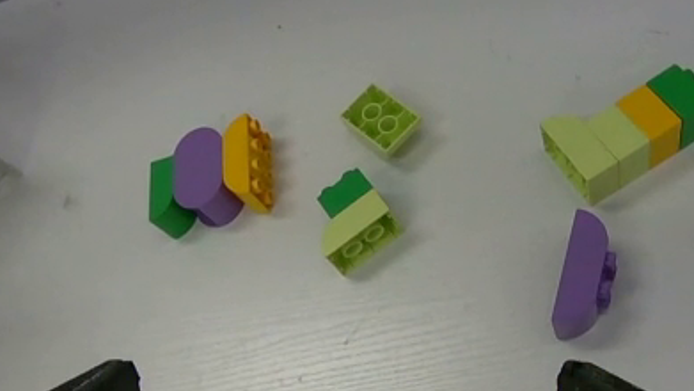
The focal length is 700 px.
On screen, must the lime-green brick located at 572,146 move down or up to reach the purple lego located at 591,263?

Down

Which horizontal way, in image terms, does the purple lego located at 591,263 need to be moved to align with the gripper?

Left

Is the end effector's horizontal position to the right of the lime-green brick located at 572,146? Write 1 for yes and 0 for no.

0

